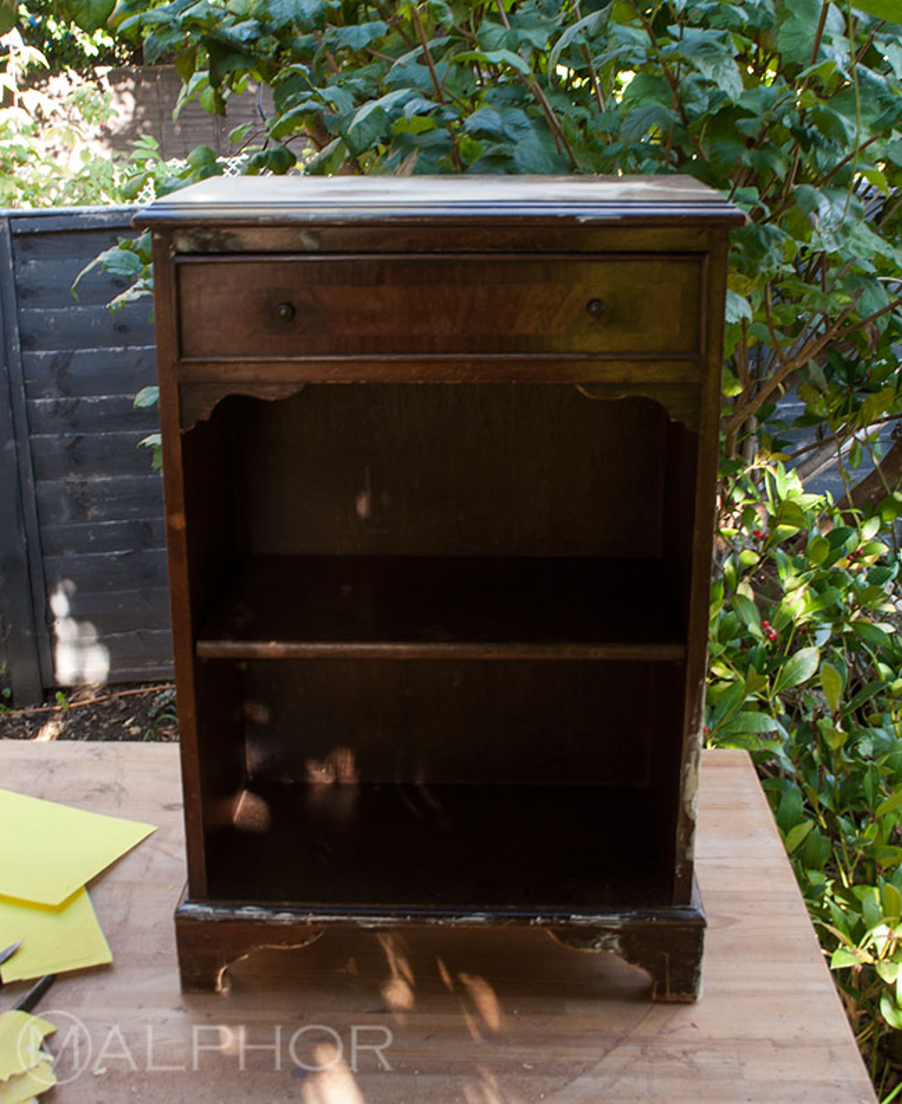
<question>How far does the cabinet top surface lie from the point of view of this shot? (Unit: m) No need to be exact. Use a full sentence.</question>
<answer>Relative to the camera, the cabinet top surface sits at a depth of 1.5 m.</answer>
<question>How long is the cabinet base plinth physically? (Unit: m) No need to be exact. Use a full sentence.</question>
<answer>Along its longest axis, the cabinet base plinth measures 0.5 m.</answer>
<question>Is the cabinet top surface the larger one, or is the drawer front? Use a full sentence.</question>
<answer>Between the drawer front and the cabinet top surface, the bigger item is the cabinet top surface.</answer>
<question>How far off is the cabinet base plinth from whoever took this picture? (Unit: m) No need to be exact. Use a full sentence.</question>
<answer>The cabinet base plinth is at a depth of 1.6 m.</answer>
